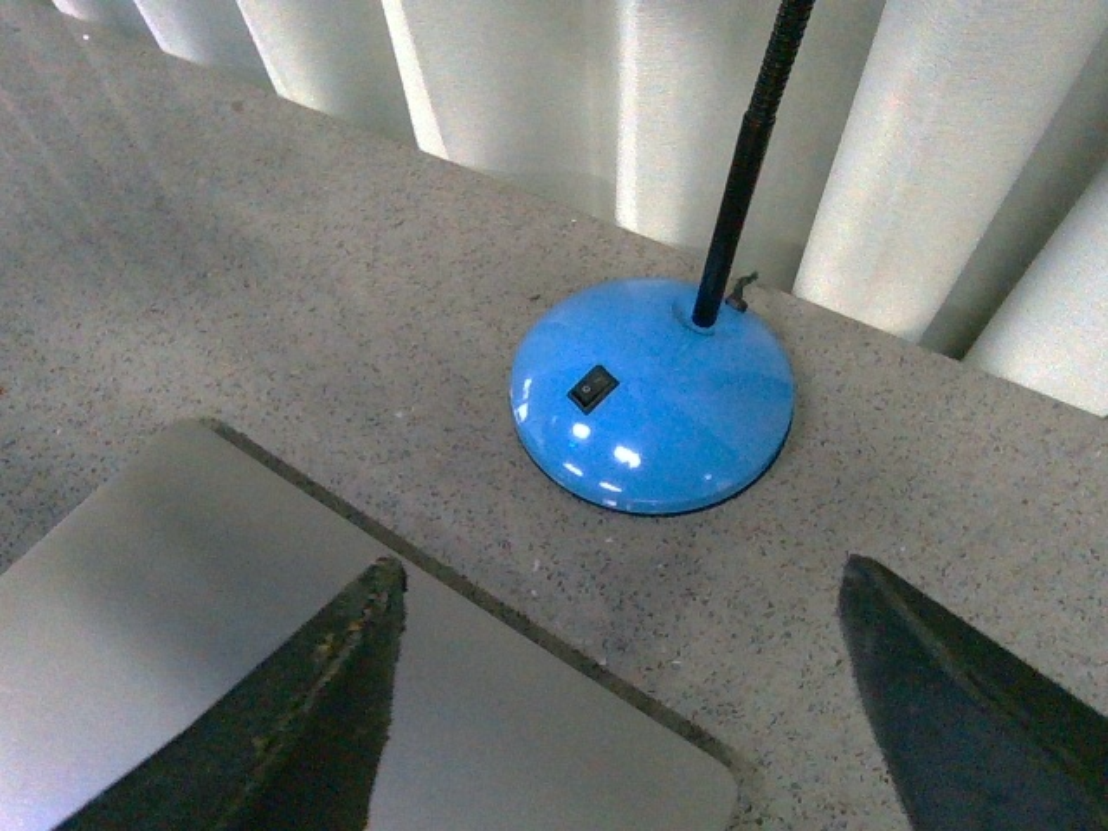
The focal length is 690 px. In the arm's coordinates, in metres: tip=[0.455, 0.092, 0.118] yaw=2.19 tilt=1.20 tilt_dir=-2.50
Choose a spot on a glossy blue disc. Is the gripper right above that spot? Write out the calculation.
Glossy blue disc: pixel (695, 419)
Spot straight below the gripper: (600, 808)
Error right in the picture: about 0.047 m
Error up in the picture: about 0.154 m
Picture right, in the arm's axes = (cos(yaw), sin(yaw)) = (cos(2.19), sin(2.19)) = (-0.580, 0.814)
Picture up, in the arm's axes = (-sin(yaw), cos(yaw)) = (-0.814, -0.580)
Move = error right * picture right + error up * picture up = 0.047 * (-0.580, 0.814) + 0.154 * (-0.814, -0.580) = (-0.153, -0.051) m
New position = tip + move = (0.455, 0.092) + (-0.153, -0.051) = (0.302, 0.041) m
Distance to move = sqrt((-0.153)^2 + (-0.051)^2) = 0.161 m
Lined up (within 0.02 m)? 0.161 >= 0.02, so no
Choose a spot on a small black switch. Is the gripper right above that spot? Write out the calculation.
Small black switch: pixel (594, 388)
Spot straight below the gripper: (600, 808)
Error right in the picture: about 0.002 m
Error up in the picture: about 0.163 m
Picture right, in the arm's axes = (cos(yaw), sin(yaw)) = (cos(2.19), sin(2.19)) = (-0.580, 0.814)
Picture up, in the arm's axes = (-sin(yaw), cos(yaw)) = (-0.814, -0.580)
Move = error right * picture right + error up * picture up = 0.002 * (-0.580, 0.814) + 0.163 * (-0.814, -0.580) = (-0.134, -0.093) m
New position = tip + move = (0.455, 0.092) + (-0.134, -0.093) = (0.321, -0.001) m
Distance to move = sqrt((-0.134)^2 + (-0.093)^2) = 0.163 m
Lined up (within 0.02 m)? 0.163 >= 0.02, so no
